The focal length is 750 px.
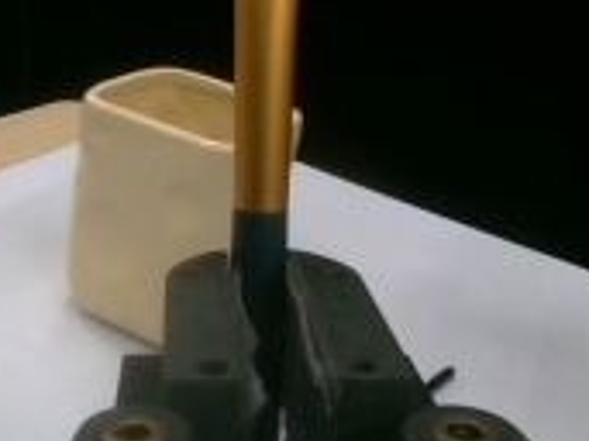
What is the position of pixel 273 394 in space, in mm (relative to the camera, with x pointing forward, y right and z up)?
(90, -3, -21)

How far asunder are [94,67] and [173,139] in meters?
1.059

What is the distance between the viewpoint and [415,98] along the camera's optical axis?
98.2cm

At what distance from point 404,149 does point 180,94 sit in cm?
66.2

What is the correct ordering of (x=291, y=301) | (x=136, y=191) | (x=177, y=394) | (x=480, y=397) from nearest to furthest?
(x=177, y=394)
(x=291, y=301)
(x=136, y=191)
(x=480, y=397)

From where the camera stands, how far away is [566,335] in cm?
46.2

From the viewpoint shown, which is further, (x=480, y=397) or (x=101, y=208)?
(x=480, y=397)

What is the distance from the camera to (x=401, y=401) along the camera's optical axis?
0.219 ft

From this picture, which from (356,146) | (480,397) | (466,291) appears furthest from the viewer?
(356,146)

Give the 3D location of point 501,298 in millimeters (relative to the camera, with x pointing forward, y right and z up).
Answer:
(486, 126, -49)

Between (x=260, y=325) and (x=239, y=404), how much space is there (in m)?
0.022

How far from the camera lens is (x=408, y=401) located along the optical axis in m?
0.067

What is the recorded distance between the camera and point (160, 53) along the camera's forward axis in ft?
3.939

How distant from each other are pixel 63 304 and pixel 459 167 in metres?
0.699

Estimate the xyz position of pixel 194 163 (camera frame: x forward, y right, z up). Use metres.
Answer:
(0.302, -0.041, 0.023)

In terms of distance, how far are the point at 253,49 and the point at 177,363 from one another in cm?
3.7

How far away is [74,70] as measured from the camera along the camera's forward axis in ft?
4.319

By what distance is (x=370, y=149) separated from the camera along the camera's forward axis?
1034mm

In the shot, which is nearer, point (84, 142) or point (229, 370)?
point (229, 370)

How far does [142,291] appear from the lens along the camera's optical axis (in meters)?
0.331

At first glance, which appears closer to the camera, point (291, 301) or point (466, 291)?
point (291, 301)

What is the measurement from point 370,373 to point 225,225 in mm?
251

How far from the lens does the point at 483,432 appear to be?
6.2 cm
